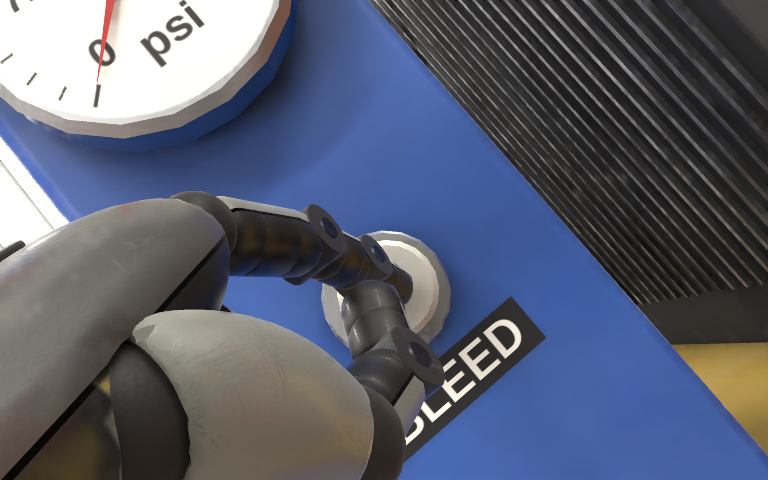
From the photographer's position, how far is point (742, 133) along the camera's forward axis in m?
0.287

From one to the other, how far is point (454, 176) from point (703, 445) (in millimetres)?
107

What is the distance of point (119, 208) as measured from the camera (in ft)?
0.330

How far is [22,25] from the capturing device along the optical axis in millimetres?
197

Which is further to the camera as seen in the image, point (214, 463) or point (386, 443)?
point (386, 443)

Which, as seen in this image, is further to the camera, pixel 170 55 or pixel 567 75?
pixel 567 75

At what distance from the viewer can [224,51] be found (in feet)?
0.650

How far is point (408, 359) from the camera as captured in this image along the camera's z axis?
0.128m

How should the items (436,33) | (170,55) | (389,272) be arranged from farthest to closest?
(436,33)
(170,55)
(389,272)

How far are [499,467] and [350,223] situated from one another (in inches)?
3.27

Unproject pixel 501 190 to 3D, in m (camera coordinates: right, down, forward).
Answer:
(0.036, -0.015, 0.216)

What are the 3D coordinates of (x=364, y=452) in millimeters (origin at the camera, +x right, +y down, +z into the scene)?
(-3, 29, 96)

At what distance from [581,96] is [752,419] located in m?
0.179

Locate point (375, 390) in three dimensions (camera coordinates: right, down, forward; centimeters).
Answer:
(-0.1, 2.4, 11.1)

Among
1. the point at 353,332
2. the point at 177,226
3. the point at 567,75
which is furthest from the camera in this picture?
the point at 567,75

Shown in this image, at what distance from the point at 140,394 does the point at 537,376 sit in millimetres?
154

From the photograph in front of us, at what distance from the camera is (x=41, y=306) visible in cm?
7.2

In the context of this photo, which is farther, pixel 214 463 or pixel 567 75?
pixel 567 75

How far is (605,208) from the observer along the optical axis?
44.6 centimetres

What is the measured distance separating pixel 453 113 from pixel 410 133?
15 mm

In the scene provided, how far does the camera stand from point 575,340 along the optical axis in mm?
209

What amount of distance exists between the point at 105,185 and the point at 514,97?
293 millimetres

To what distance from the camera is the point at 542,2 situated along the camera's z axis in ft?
1.114
